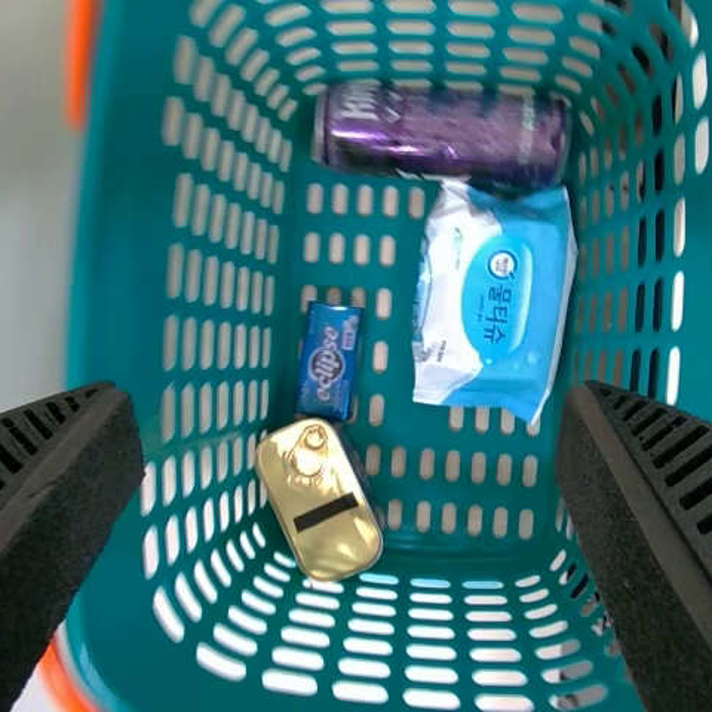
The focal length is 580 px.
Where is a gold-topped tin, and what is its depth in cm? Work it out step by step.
Pixel: (319, 499)
Opposite edges: (286, 426), (352, 576)
Size in pixels = √((352 − 286)² + (576 − 426)²) = 164 px
Real size ≈ 10.1 cm
Distance from the camera = focal length × real size ÷ size in pixels = 580 × 10.1 ÷ 164 = 35.7 cm
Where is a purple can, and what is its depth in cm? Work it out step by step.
Pixel: (441, 132)
Opposite edges: (314, 127), (569, 142)
Size in pixels = √((569 − 314)² + (142 − 127)²) = 255 px
Real size ≈ 15.8 cm
Distance from the camera = focal length × real size ÷ size in pixels = 580 × 15.8 ÷ 255 = 35.9 cm
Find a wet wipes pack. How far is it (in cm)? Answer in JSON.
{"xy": [493, 306], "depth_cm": 36.7}
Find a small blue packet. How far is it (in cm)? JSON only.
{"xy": [331, 361], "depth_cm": 38.5}
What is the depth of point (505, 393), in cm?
38.2
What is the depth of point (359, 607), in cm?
34.0
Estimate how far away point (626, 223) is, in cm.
31.0
